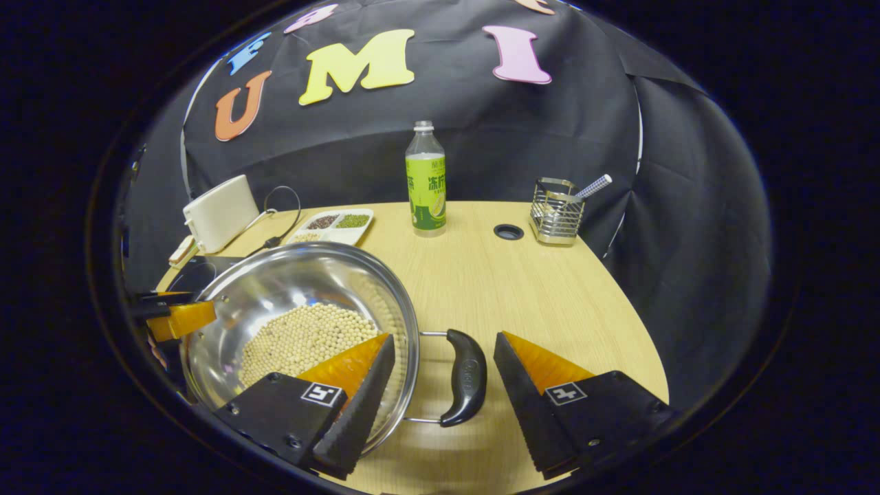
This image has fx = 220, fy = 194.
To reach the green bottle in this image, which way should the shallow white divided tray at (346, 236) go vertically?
up
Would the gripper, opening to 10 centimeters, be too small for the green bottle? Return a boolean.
false
